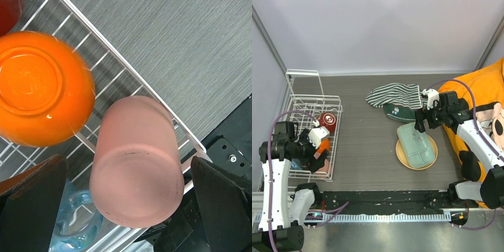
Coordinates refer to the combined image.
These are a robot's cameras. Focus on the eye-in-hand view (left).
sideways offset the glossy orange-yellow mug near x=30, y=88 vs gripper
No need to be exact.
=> left 8 cm
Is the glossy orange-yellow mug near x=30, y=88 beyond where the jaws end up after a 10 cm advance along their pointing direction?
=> no
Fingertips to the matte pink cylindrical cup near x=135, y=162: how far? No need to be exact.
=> 2 cm
